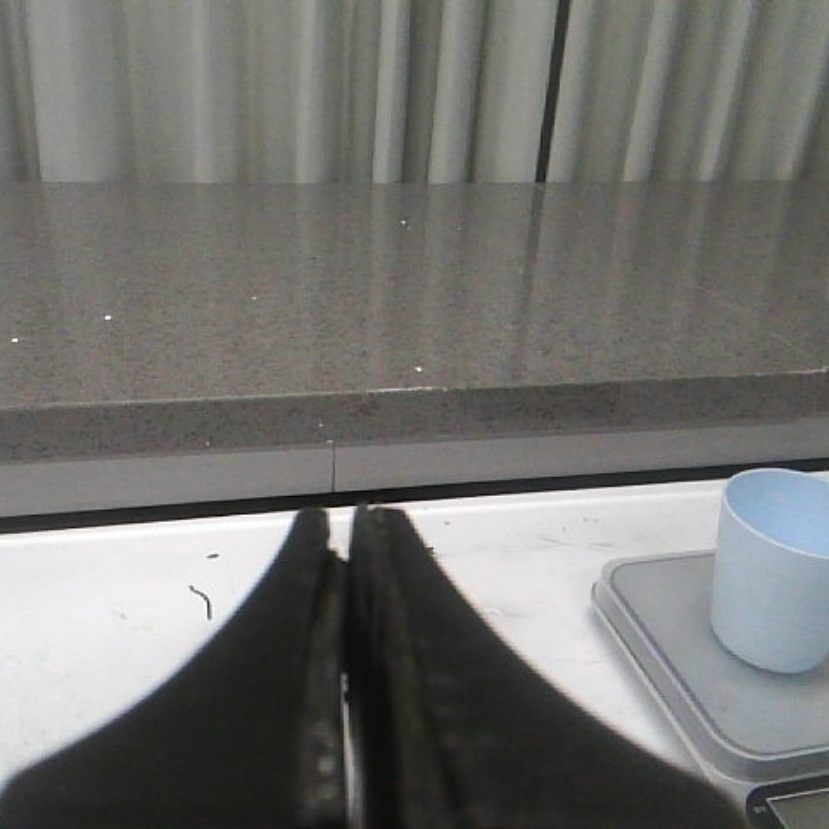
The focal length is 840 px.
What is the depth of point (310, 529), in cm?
11.3
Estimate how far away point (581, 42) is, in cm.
113.4
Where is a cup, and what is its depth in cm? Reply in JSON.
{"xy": [774, 553], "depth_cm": 39.6}
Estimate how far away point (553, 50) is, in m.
1.140
